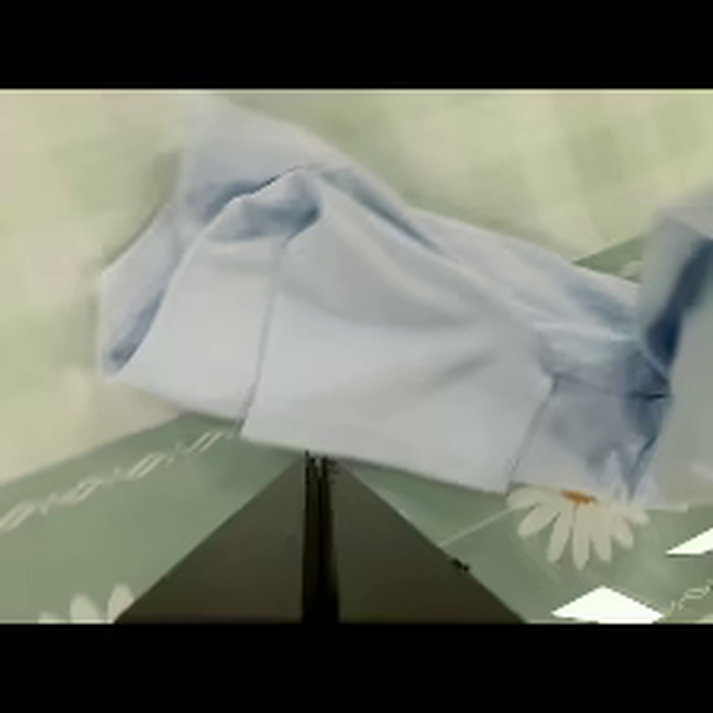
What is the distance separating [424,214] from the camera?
1.540 feet

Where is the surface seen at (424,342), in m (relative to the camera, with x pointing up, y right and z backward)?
(0.016, 0.057, -0.470)

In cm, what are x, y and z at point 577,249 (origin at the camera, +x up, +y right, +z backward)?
(7.9, 16.3, -50.9)

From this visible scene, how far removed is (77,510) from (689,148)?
47.0 cm

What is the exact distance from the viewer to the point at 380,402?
0.460 metres

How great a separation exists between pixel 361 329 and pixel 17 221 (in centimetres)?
19.7

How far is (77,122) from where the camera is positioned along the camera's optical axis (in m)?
0.396

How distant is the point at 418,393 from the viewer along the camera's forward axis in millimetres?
468

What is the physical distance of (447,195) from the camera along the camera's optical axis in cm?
47.5

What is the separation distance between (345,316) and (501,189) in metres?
0.136

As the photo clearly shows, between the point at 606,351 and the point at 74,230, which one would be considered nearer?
the point at 74,230

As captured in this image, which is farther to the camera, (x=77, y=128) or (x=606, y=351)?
(x=606, y=351)

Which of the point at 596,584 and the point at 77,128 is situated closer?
the point at 77,128

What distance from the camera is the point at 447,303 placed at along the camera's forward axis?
18.69 inches

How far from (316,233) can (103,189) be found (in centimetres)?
12.0

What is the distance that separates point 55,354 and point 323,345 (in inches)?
5.80

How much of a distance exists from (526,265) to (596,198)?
0.073 metres

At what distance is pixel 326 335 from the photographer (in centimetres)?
44.8

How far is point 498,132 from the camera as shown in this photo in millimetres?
488

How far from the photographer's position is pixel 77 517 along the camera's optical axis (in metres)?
0.400

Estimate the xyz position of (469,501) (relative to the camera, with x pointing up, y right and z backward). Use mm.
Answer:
(-83, 86, -479)
